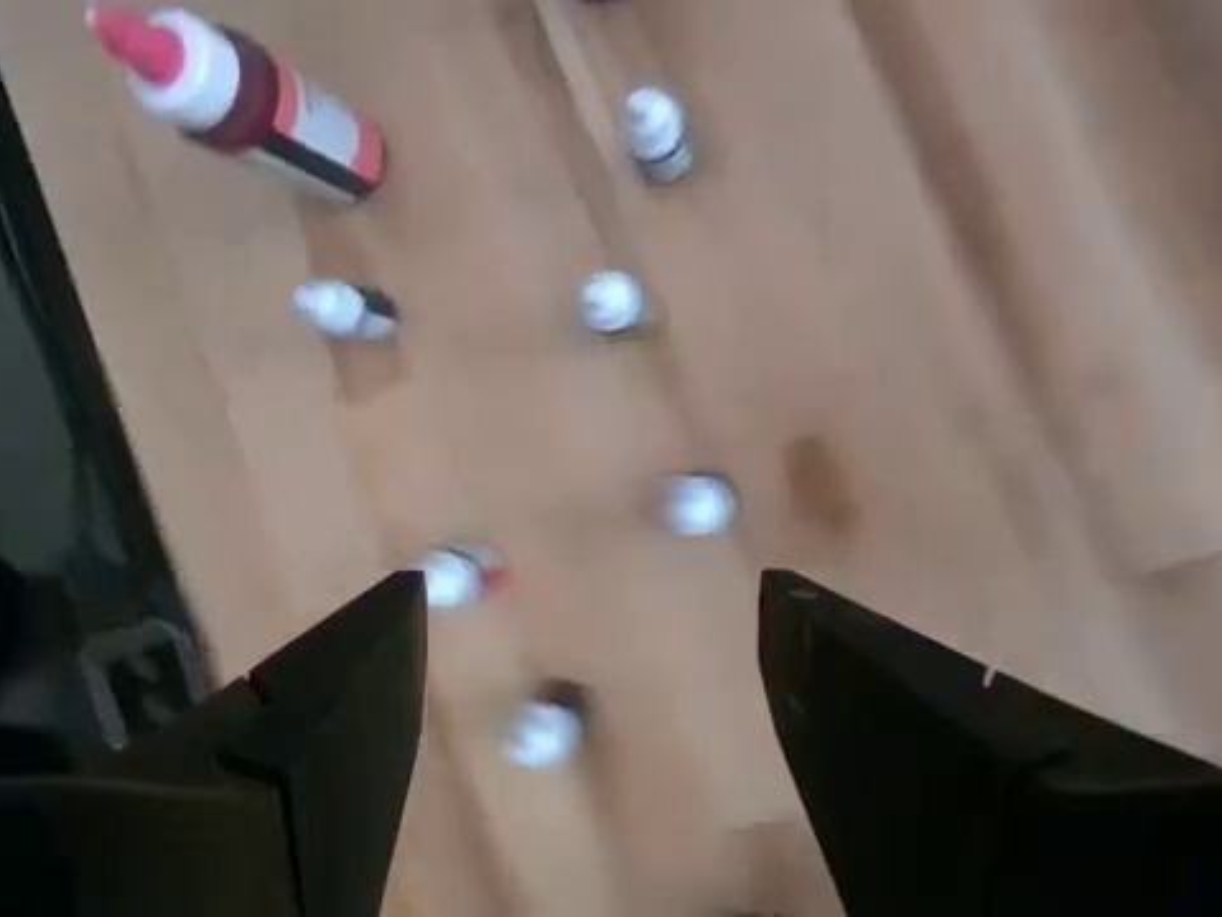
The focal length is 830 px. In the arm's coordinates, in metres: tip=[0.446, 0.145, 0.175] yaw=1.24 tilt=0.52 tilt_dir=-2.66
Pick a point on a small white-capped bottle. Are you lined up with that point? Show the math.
Small white-capped bottle: at (698, 495)
Where the gripper would land: (757, 512)
Gap right in the picture: about -0.012 m
Gap up in the picture: about 0.007 m
Picture right, in the arm's axes = (cos(yaw), sin(yaw)) = (cos(1.24), sin(1.24)) = (0.325, 0.946)
Picture up, in the arm's axes = (-sin(yaw), cos(yaw)) = (-0.946, 0.325)
Move = gap right * picture right + gap up * picture up = -0.012 * (0.325, 0.946) + 0.007 * (-0.946, 0.325) = (-0.011, -0.009) m
New position = tip + move = (0.446, 0.145) + (-0.011, -0.009) = (0.435, 0.136) m
Distance to move = sqrt((-0.011)^2 + (-0.009)^2) = 0.014 m
Lined up (within 0.02 m)? 0.014 < 0.02, so yes
